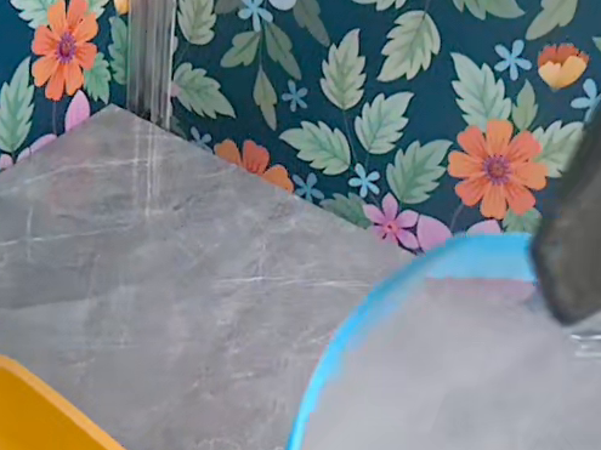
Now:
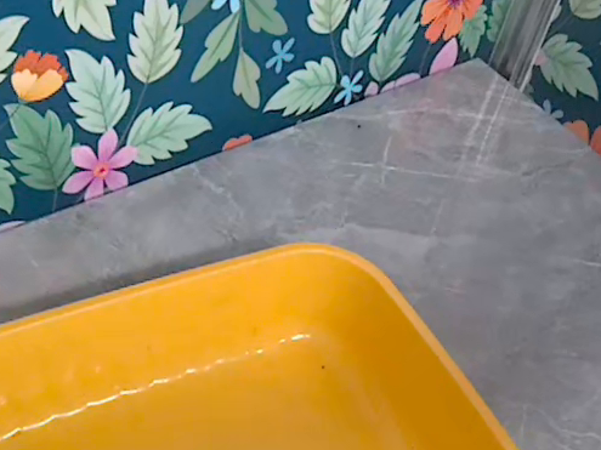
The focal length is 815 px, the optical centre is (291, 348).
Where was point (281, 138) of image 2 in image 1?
out of view
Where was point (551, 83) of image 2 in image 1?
[191, 110]
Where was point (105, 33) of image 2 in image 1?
out of view
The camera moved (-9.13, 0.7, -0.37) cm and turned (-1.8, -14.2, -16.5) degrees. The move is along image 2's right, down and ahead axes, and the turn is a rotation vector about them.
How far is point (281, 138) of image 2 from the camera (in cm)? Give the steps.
In image 1: out of view, so can't triangulate
Depth: about 70.5 cm
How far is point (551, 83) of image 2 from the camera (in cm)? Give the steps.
In image 1: (191, 110)
Lens distortion: small, but non-square pixels can throw off triangulation
Depth: about 83.5 cm
